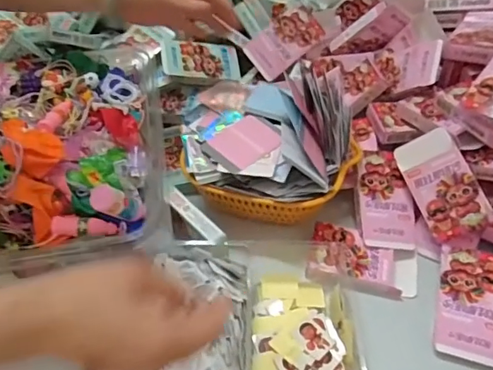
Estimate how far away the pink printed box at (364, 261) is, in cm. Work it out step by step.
Endpoints: (312, 249), (416, 277)
Actual span: about 12.2 cm
Apparent span = sqrt((416 - 312)^2 + (277 - 249)^2) = 108 px
Focal length: about 490 px
Distance = focal length * actual span / apparent span = 490 * 12.2 / 108 = 55.4 cm
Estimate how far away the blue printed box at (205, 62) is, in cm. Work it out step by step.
Endpoints: (160, 59), (239, 66)
Actual span: about 12.0 cm
Apparent span = sqrt((239 - 160)^2 + (66 - 59)^2) = 79 px
Distance = focal length * actual span / apparent span = 490 * 12.0 / 79 = 74.4 cm
